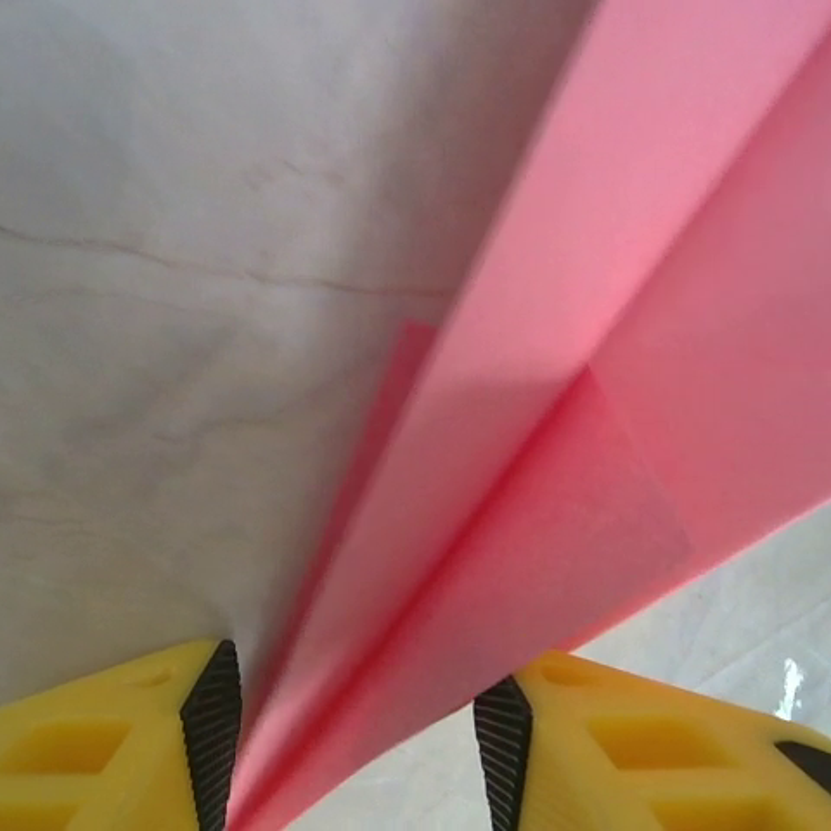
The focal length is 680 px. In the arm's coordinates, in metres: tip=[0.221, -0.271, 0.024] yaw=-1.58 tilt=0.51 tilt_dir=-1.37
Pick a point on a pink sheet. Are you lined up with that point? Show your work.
Pink sheet: pixel (447, 553)
Where the gripper would land: (334, 648)
Gap right in the image ≈ 0.018 m
Gap up in the image ≈ 0.010 m
Image right, in the arm's axes = (cos(yaw), sin(yaw)) = (cos(-1.58), sin(-1.58)) = (-0.009, -1.000)
Image up, in the arm's axes = (-sin(yaw), cos(yaw)) = (1.000, -0.009)
Move = gap right × image right + gap up × image up = 0.018 × (-0.009, -1.000) + 0.010 × (1.000, -0.009) = (0.010, -0.018) m
New position = tip + move = (0.221, -0.271) + (0.010, -0.018) = (0.231, -0.289) m
Length of the move = √(0.010² + (-0.018)²) = 0.021 m
Lined up (within 0.02 m)? 0.021 ≥ 0.02, so no
